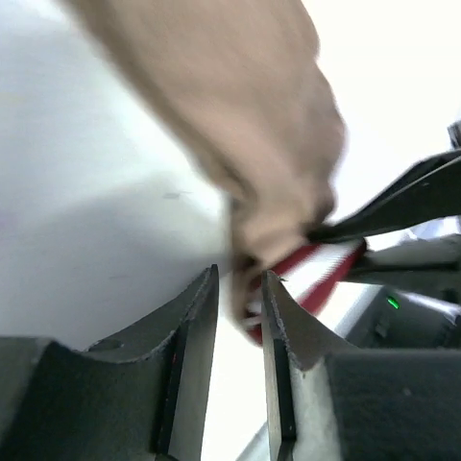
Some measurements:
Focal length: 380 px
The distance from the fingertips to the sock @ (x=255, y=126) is 6 centimeters.
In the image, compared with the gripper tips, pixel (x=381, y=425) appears lower.
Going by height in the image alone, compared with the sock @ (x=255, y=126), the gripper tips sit lower.
